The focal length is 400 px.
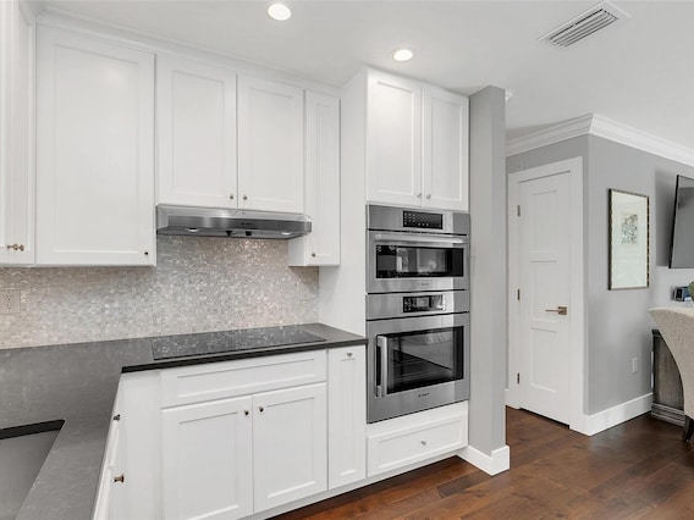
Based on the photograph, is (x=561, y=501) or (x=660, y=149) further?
(x=660, y=149)

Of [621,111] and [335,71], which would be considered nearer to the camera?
[335,71]

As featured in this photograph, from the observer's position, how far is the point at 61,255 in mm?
1844

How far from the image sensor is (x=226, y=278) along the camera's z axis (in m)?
2.48

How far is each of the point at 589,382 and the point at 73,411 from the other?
339cm

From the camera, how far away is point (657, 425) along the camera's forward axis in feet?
10.7

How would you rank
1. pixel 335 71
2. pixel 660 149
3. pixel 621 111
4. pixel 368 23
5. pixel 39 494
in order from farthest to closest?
pixel 660 149 > pixel 621 111 > pixel 335 71 > pixel 368 23 > pixel 39 494

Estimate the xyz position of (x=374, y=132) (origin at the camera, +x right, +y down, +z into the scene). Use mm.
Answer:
(162, -749, 2322)

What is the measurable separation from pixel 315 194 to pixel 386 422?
144cm

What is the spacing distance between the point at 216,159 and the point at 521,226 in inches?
108

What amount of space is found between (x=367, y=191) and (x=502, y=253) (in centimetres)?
100

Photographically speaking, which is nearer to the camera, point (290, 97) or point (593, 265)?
point (290, 97)

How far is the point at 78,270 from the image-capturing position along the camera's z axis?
6.97 ft

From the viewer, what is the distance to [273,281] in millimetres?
2629

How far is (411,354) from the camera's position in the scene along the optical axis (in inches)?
95.4

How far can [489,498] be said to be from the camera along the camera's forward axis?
225 cm

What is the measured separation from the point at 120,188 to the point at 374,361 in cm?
162

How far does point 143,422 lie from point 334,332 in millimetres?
1106

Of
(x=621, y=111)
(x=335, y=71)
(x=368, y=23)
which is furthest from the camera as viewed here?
(x=621, y=111)

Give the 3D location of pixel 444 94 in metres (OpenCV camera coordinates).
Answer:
(0.63, -1.08, 2.58)

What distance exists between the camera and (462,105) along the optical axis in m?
2.65

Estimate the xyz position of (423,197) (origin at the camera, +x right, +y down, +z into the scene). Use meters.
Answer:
(0.48, -0.39, 2.48)

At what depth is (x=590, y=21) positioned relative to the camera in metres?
1.86
